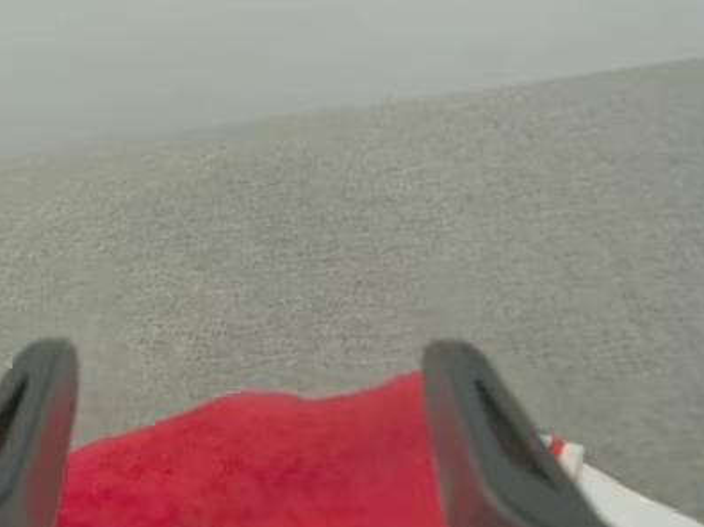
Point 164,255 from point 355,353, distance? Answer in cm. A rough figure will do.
It's about 10 cm.

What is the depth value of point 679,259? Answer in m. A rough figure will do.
Depth: 0.30 m.

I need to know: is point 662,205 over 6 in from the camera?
Yes.

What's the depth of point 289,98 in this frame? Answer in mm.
That's 621 mm.

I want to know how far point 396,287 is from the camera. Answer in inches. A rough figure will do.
It's roughly 12 in from the lens.

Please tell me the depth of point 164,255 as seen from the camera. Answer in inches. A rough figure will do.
The camera is 13 in from point 164,255.

